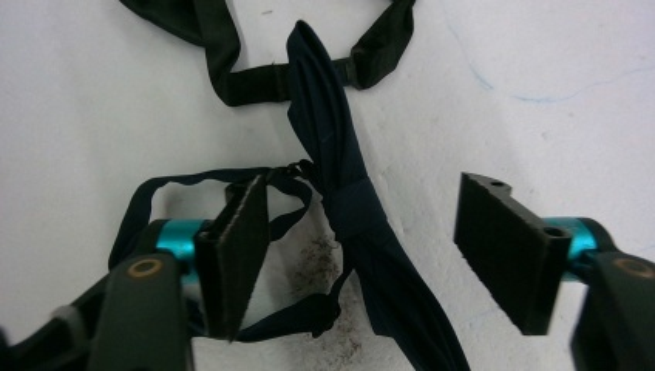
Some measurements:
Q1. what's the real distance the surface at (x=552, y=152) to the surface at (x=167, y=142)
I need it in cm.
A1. 16.3 cm.

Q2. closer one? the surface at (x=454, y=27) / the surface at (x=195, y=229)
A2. The surface at (x=195, y=229).

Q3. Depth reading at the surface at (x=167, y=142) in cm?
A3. 13.6 cm.

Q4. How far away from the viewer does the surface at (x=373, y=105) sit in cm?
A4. 14.3 cm.

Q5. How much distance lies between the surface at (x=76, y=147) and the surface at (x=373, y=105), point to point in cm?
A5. 12.2 cm.

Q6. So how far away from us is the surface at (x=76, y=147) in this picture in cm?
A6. 13.3 cm.

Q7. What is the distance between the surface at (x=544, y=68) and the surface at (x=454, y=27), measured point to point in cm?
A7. 4.4 cm.

